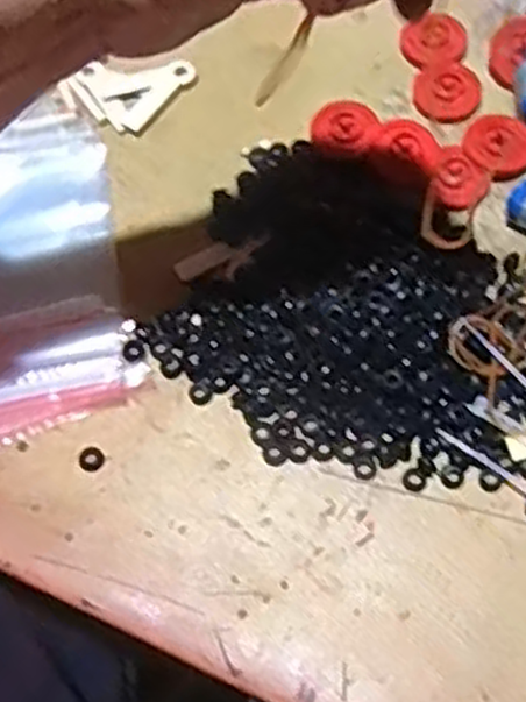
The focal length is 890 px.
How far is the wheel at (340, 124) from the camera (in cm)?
41.0
